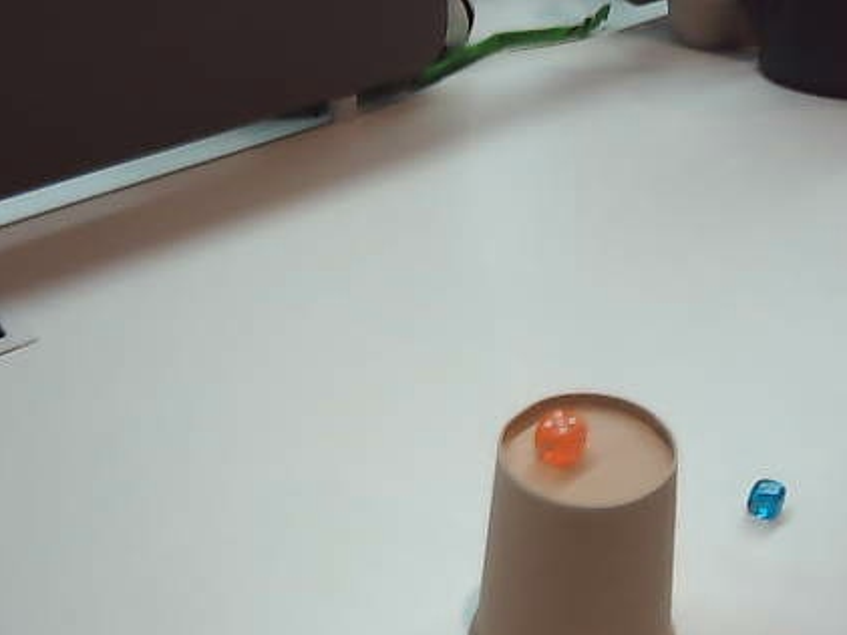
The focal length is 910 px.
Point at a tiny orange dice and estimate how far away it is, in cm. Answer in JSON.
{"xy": [560, 433], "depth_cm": 26.5}
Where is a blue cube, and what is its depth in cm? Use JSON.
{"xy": [765, 503], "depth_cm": 36.8}
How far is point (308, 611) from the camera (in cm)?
34.8
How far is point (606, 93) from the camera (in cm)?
74.7
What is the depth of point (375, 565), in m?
0.364
